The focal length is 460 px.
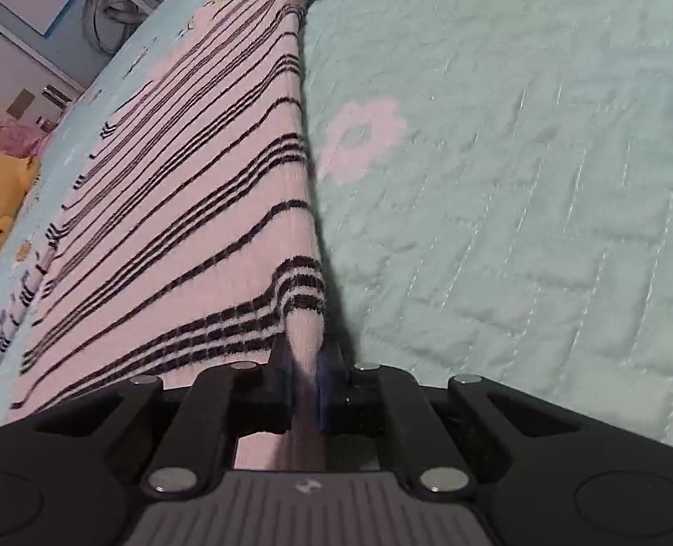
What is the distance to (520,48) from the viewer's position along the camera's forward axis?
0.521ft

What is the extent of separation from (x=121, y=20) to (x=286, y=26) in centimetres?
239.6

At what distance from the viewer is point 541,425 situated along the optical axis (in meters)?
0.074

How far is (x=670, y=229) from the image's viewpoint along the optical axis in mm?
96

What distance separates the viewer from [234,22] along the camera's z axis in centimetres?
43.1

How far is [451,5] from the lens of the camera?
204 millimetres

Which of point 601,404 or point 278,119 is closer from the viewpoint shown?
point 601,404

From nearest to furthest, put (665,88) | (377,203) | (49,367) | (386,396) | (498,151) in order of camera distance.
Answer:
(386,396) → (665,88) → (498,151) → (377,203) → (49,367)

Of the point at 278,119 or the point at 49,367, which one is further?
the point at 49,367

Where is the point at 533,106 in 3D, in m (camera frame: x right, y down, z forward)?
(0.070, -0.057, 0.144)

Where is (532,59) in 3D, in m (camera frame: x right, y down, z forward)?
(0.077, -0.080, 0.153)

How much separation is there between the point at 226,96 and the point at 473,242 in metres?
0.247

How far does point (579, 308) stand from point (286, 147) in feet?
0.520

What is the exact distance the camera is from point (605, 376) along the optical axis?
9.5 centimetres

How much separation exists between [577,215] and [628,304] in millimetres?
31

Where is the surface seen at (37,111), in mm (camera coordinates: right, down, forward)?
(-1531, -804, 1898)

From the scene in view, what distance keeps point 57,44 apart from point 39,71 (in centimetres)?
19.5

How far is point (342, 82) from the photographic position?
0.235 m

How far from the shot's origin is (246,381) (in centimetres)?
9.6

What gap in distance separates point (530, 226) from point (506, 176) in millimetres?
22

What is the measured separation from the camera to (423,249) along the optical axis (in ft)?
0.490

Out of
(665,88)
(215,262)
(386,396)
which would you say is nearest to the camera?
(386,396)

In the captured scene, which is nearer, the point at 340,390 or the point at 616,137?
the point at 340,390
